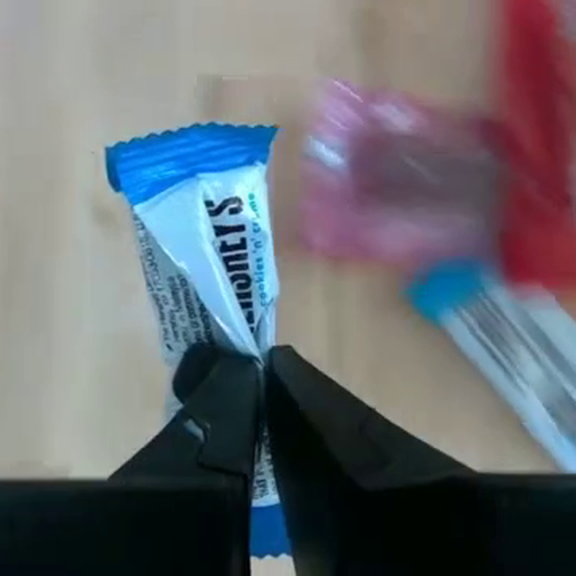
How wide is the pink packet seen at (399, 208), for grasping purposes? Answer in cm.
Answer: About 5.8 cm, judging by the image.
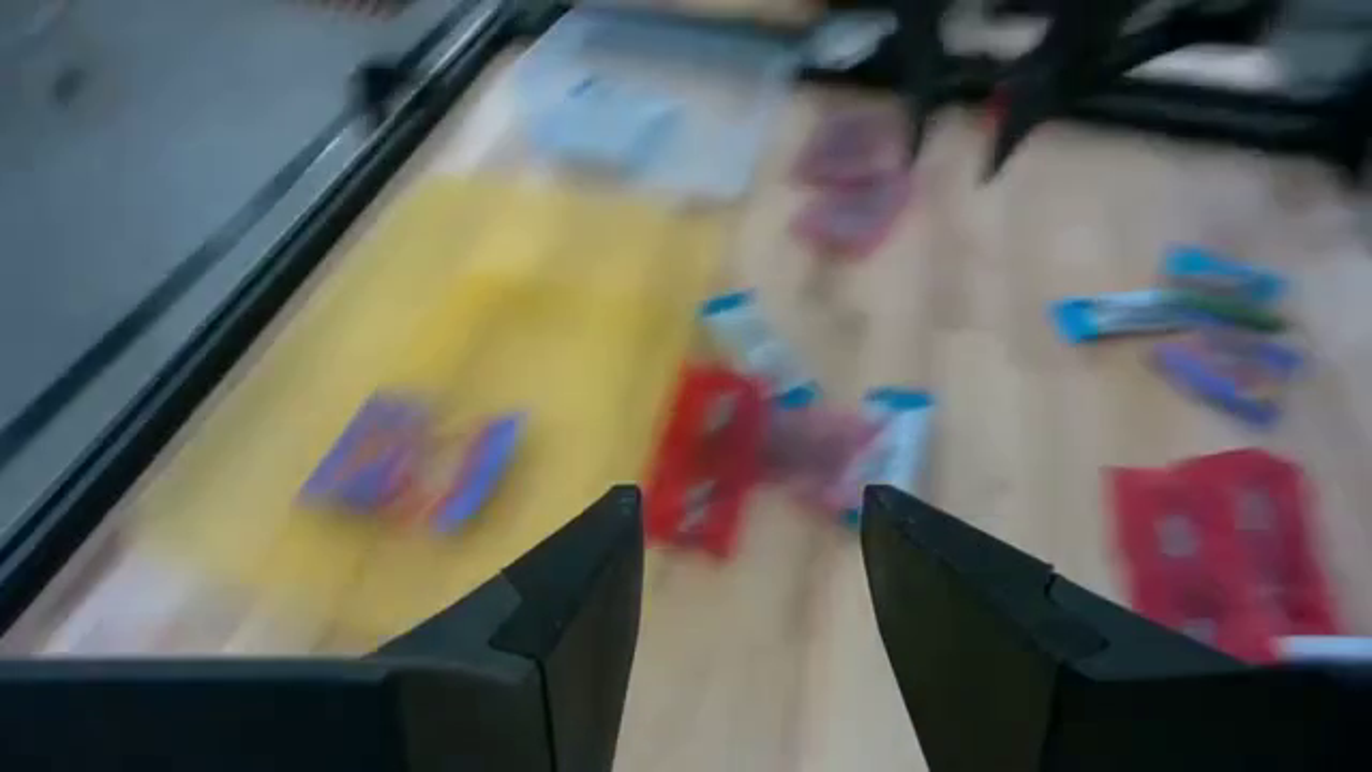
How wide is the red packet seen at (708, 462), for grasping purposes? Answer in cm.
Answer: About 5.2 cm, judging by the image.
